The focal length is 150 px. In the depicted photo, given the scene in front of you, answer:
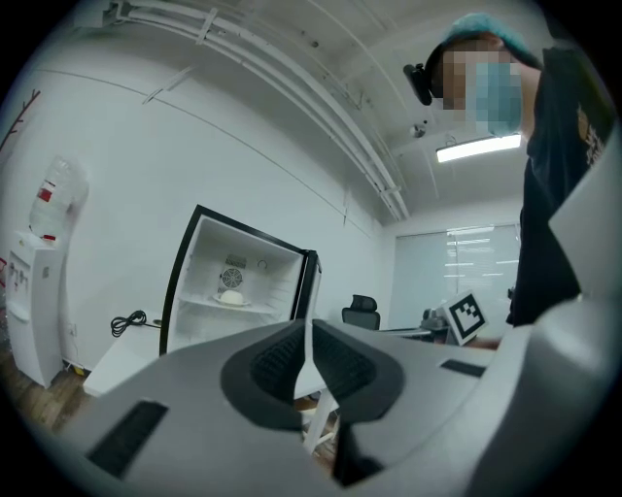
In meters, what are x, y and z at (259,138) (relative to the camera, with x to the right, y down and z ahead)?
(-0.499, -1.064, 1.190)

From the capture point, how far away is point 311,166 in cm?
163.7

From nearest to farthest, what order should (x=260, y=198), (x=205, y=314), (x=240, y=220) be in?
(x=205, y=314) → (x=240, y=220) → (x=260, y=198)

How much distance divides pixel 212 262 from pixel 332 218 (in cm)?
154.3

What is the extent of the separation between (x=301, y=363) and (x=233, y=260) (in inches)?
23.17

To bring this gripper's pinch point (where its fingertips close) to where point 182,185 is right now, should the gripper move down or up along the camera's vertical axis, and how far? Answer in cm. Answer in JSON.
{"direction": "up", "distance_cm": 48.8}

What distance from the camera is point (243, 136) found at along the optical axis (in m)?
1.09

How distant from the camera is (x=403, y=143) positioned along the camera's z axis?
171.4cm

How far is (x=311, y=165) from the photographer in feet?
5.38

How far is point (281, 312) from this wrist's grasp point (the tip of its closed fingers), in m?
0.49

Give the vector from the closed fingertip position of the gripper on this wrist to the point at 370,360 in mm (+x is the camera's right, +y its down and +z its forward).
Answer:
(19, -4, -57)

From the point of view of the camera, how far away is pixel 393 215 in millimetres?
2628

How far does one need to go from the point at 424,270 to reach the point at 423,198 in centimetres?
143.9

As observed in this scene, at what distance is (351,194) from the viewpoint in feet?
7.17

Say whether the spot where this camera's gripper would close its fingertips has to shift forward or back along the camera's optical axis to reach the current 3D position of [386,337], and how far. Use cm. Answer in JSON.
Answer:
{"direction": "back", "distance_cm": 4.0}

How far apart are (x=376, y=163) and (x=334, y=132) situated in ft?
2.21

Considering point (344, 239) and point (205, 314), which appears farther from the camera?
point (344, 239)

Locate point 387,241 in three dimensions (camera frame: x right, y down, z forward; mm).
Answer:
(1562, -130, 2790)

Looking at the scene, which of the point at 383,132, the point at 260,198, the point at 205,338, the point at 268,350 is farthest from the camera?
the point at 383,132

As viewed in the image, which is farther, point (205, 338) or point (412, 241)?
point (412, 241)

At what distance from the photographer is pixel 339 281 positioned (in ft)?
6.06

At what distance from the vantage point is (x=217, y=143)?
0.94 m

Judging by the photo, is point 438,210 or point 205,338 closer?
point 205,338

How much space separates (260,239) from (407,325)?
2.74 metres

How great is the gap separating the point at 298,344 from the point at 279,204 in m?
1.36

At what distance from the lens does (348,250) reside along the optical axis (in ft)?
6.61

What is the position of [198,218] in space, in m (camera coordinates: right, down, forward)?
(-0.307, -0.079, 0.343)
